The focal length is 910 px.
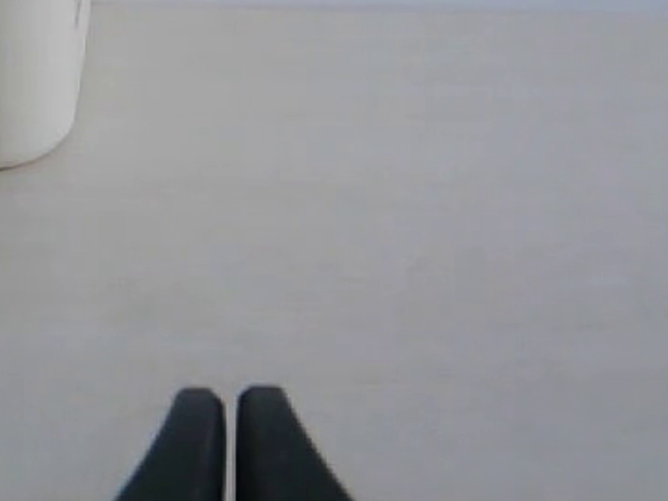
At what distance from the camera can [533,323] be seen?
0.414 m

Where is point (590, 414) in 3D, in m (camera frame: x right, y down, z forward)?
(0.099, 0.064, 0.375)

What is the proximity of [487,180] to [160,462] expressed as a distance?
42.4 cm

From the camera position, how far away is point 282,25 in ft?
2.104

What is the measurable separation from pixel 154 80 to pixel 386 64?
15.4 centimetres

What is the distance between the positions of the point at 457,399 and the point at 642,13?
1.449 feet

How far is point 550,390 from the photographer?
382mm

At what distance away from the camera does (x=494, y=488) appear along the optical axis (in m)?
0.341

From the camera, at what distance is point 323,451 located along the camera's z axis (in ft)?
1.129

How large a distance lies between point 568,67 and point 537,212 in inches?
7.13

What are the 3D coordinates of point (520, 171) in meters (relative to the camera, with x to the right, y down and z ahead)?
(0.101, -0.044, 0.513)

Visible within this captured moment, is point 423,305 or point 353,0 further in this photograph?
point 353,0

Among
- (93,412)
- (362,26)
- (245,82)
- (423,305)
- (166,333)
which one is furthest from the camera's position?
(362,26)

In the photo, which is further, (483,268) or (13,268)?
(483,268)

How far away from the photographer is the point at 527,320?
41.5 cm

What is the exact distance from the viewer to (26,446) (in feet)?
1.082

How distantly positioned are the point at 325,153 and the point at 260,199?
0.060 metres

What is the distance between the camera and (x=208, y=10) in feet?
2.134

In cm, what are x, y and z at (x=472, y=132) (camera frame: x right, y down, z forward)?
(8.0, -6.9, 54.2)

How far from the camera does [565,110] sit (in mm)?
575

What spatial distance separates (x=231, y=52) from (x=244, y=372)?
0.291 metres

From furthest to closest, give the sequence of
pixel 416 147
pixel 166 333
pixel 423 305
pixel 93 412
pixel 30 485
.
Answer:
pixel 416 147, pixel 423 305, pixel 166 333, pixel 93 412, pixel 30 485
